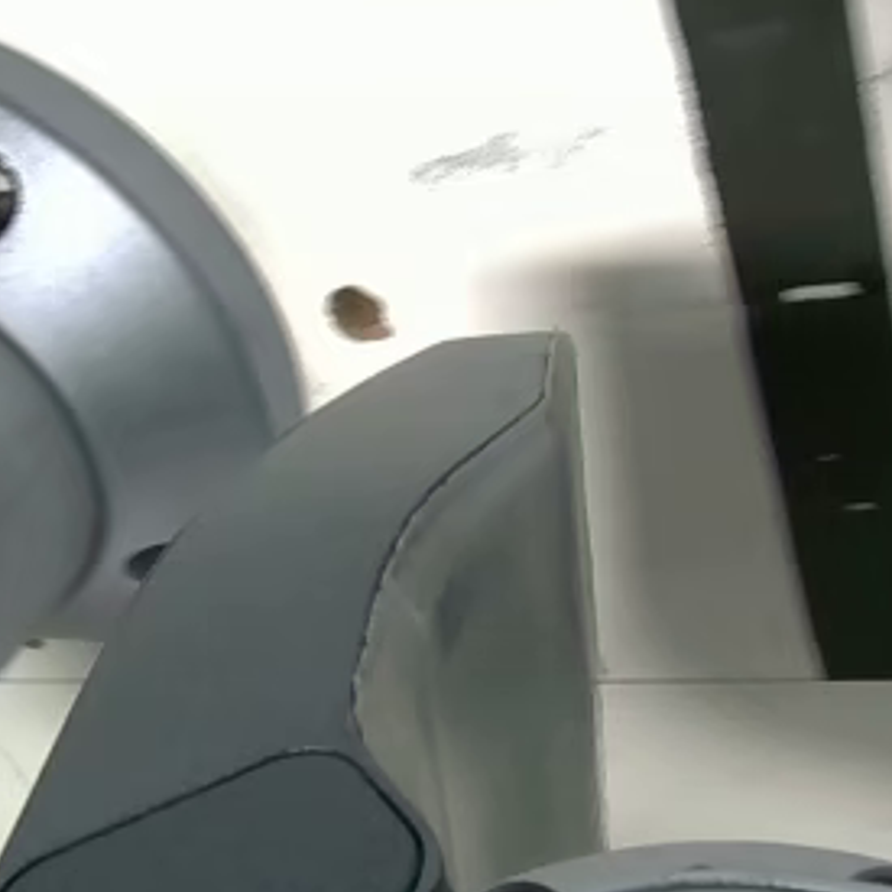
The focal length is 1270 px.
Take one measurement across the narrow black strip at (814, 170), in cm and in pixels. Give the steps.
Real span ≈ 1.8 cm
Edges: (717, 190), (867, 160)
Span in pixels = sqrt((867 - 717)^2 + (190 - 160)^2) = 153 px
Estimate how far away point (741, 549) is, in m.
0.18
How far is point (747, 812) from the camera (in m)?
0.22
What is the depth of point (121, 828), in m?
0.07
